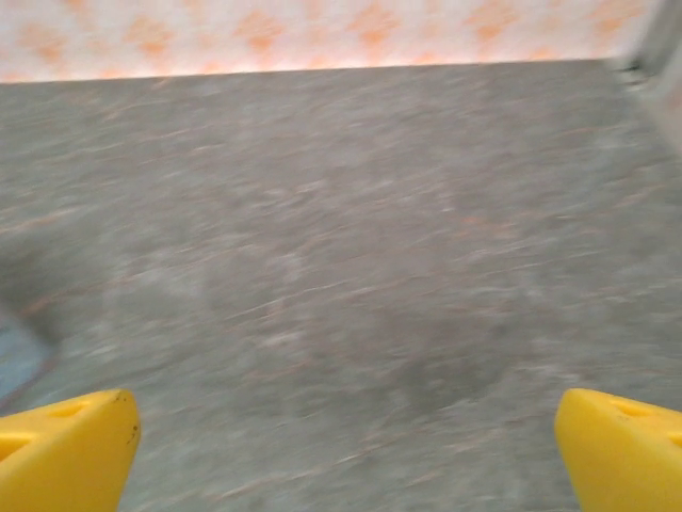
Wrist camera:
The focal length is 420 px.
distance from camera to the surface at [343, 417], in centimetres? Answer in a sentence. It's 26.3 centimetres away.
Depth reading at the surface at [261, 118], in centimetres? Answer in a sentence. It's about 46.4 centimetres away.
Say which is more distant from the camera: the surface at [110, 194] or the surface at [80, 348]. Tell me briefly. Looks like the surface at [110, 194].
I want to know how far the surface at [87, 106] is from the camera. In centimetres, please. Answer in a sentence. It's about 50.3 centimetres away.
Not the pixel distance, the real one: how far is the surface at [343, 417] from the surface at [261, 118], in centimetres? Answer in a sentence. It comes to 33.7 centimetres.
